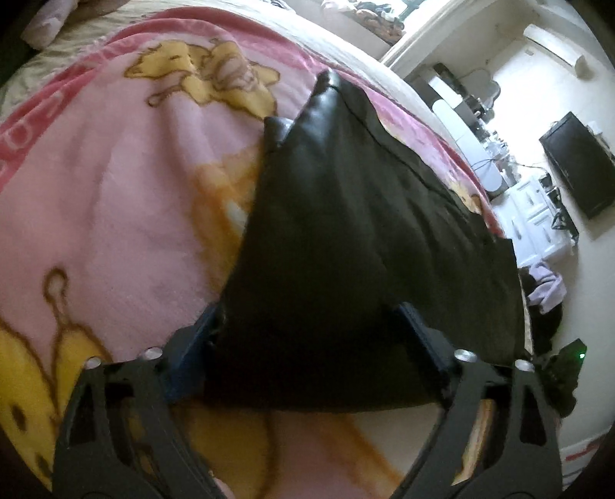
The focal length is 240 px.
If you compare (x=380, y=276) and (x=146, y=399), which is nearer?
(x=146, y=399)

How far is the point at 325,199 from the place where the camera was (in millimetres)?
122

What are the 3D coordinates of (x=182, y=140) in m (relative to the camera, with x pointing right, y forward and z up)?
(-0.088, 0.138, 0.073)

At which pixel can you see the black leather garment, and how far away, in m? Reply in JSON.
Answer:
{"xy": [364, 246], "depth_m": 0.125}

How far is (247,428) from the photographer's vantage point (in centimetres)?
8.5

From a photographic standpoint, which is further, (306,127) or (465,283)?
(465,283)

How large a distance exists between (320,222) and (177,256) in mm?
76

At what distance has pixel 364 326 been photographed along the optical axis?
0.110 meters

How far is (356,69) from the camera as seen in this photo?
0.584 m

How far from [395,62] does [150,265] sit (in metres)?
2.791

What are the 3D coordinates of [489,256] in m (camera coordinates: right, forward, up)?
(0.230, 0.234, -0.014)

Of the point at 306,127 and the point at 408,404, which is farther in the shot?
the point at 306,127

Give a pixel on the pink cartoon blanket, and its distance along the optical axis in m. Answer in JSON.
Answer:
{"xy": [115, 199], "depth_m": 0.100}

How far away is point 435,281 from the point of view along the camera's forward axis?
156mm

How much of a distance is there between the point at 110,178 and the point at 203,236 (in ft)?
0.240

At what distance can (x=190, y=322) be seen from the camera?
0.323ft

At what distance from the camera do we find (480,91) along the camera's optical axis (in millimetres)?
1609

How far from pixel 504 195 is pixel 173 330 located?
5.944 ft

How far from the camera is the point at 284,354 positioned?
9.8cm
